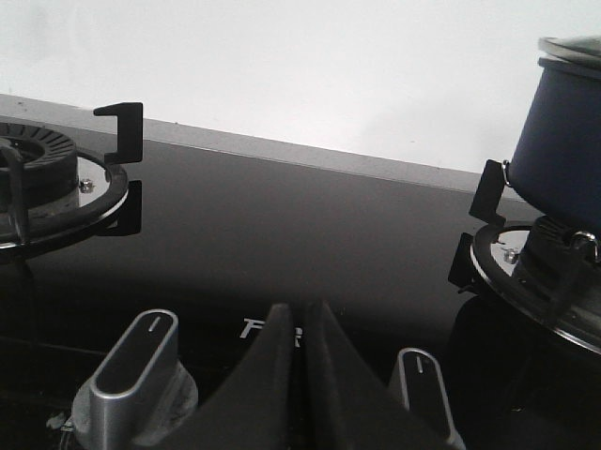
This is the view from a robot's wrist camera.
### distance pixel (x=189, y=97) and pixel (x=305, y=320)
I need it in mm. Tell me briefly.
488 mm

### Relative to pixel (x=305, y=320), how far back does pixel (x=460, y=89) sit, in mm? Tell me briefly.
Something like 429 mm.

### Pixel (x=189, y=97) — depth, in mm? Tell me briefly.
Around 546 mm.

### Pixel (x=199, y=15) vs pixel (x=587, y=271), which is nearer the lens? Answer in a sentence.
Pixel (x=587, y=271) is nearer the lens.

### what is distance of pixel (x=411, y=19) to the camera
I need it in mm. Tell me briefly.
Depth: 506 mm.

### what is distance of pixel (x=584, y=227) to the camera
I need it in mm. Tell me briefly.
258 mm.

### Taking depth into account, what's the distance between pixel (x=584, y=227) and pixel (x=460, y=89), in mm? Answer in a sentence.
I get 311 mm.

